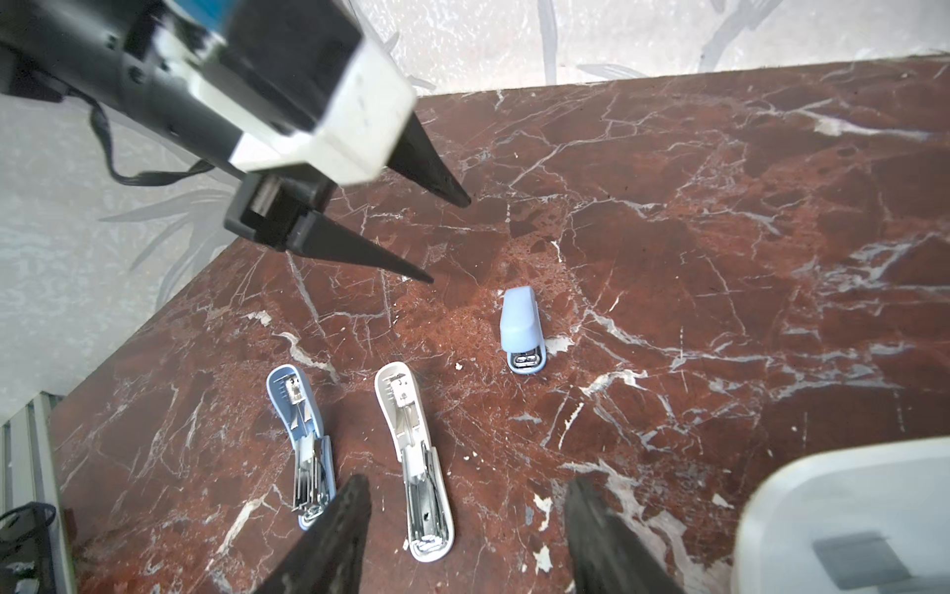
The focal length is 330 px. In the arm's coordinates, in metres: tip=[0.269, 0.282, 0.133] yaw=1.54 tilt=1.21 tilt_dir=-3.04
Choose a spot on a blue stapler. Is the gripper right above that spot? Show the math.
Blue stapler: pixel (288, 386)
Spot straight below the gripper: (534, 549)
Offset right in the image ≈ -0.173 m
Offset up in the image ≈ 0.104 m
Image right, in the arm's axes = (cos(yaw), sin(yaw)) = (cos(1.54), sin(1.54)) = (0.031, 1.000)
Image up, in the arm's axes = (-sin(yaw), cos(yaw)) = (-1.000, 0.031)
Move = offset right × image right + offset up × image up = -0.173 × (0.031, 1.000) + 0.104 × (-1.000, 0.031) = (-0.109, -0.170) m
New position = tip + move = (0.269, 0.282) + (-0.109, -0.170) = (0.160, 0.112) m
Length of the move = √((-0.109)² + (-0.170)²) = 0.202 m
Lined up (within 0.02 m)? 0.202 ≥ 0.02, so no
